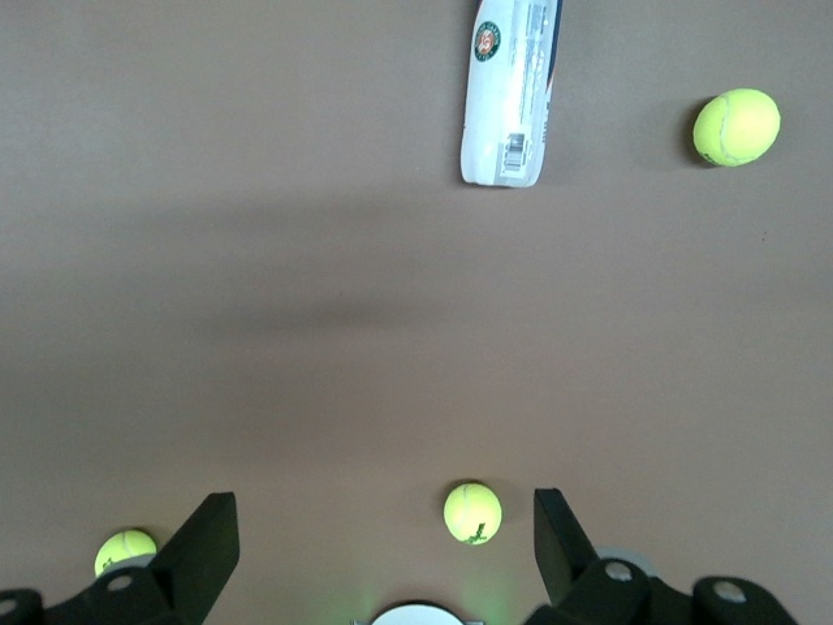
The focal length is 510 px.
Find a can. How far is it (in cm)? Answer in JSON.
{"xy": [510, 98], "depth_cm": 41.6}
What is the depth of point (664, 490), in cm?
62.0
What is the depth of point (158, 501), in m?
0.648
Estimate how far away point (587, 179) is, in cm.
50.3
